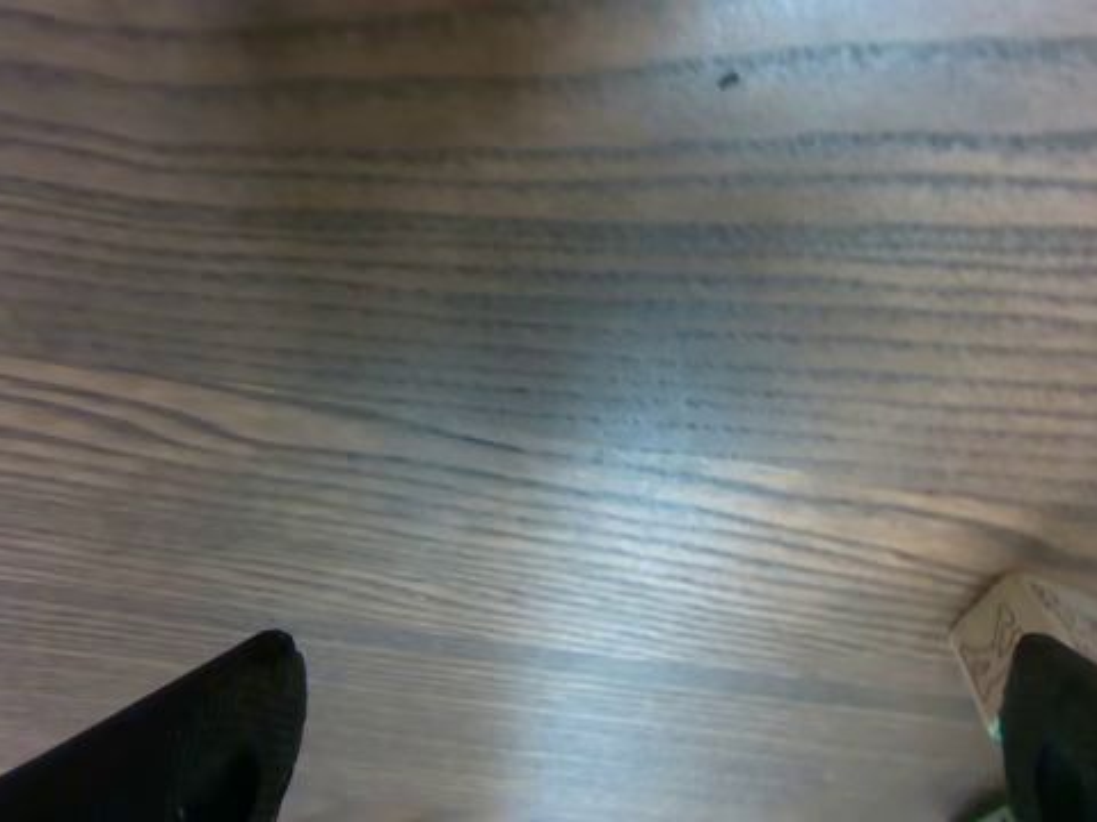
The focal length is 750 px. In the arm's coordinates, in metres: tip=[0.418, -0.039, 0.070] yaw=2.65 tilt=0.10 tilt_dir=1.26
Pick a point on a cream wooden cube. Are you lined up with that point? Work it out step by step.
Cream wooden cube: pixel (1029, 606)
Going straight down, the gripper lands at: (634, 381)
Offset right in the picture ≈ 0.098 m
Offset up in the picture ≈ -0.059 m
Picture right, in the arm's axes = (cos(yaw), sin(yaw)) = (cos(2.65), sin(2.65)) = (-0.882, 0.472)
Picture up, in the arm's axes = (-sin(yaw), cos(yaw)) = (-0.472, -0.882)
Move = offset right × picture right + offset up × picture up = 0.098 × (-0.882, 0.472) + (-0.059) × (-0.472, -0.882) = (-0.059, 0.098) m
Goal = tip + move = (0.418, -0.039) + (-0.059, 0.098) = (0.359, 0.059) m
Length of the move = √((-0.059)² + 0.098²) = 0.114 m
Lined up (within 0.02 m)? 0.114 ≥ 0.02, so no
